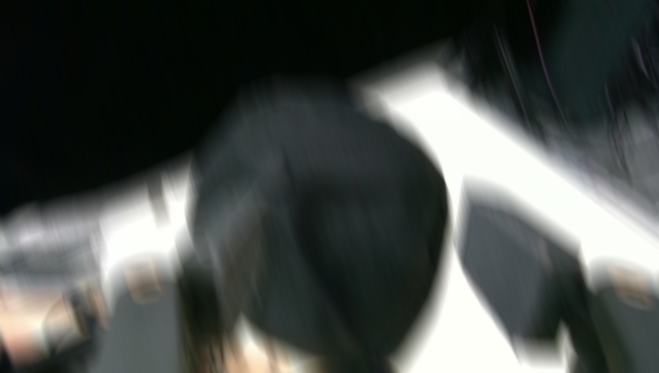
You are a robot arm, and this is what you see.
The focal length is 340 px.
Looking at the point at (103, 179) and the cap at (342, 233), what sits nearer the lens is the cap at (342, 233).
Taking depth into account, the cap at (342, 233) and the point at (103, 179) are 128.3 cm apart.
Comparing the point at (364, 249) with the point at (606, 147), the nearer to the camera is the point at (364, 249).
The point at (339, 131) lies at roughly 18.0 cm from the camera.
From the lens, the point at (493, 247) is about 8.4 cm away.
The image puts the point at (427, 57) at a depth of 145.2 cm.
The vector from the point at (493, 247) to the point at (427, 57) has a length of 153.0 cm.
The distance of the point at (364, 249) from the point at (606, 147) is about 153.8 cm.
